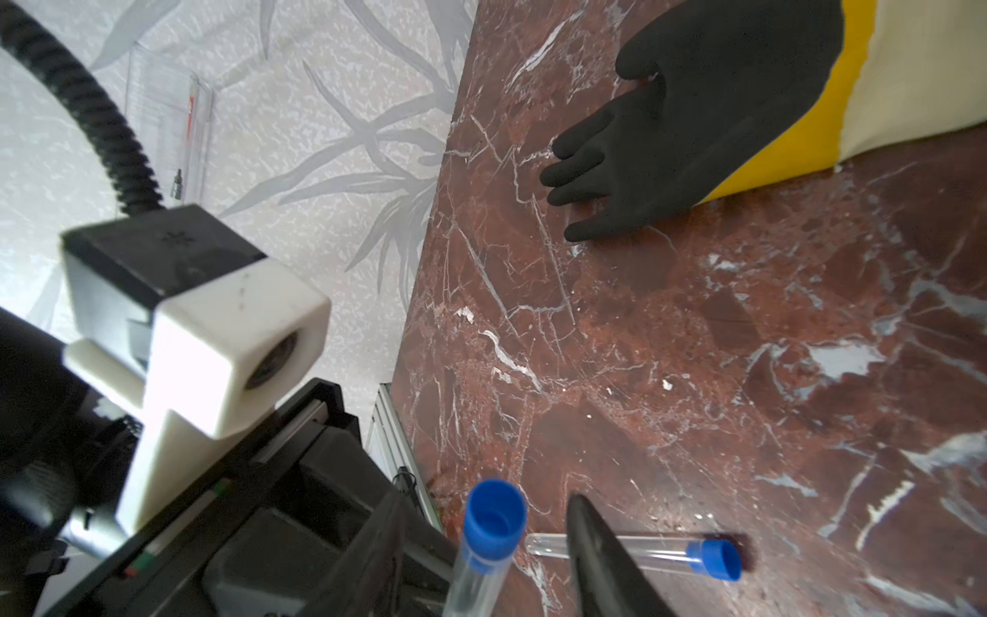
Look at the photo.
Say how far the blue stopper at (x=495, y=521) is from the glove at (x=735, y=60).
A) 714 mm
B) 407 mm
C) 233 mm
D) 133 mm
C
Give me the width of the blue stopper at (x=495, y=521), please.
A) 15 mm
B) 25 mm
A
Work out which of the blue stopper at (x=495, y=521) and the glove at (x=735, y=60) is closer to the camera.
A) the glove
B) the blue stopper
B
